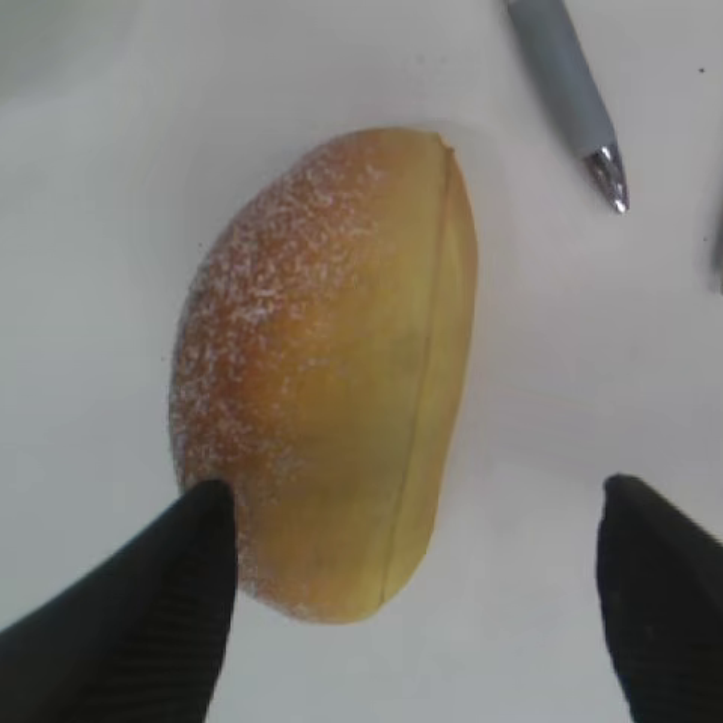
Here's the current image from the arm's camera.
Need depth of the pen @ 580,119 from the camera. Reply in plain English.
Measured from the camera, the pen @ 580,119 is 0.171 meters away.
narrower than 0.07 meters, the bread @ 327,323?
Yes
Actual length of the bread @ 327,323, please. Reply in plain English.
Based on the photo, the length of the bread @ 327,323 is estimated at 0.103 meters.
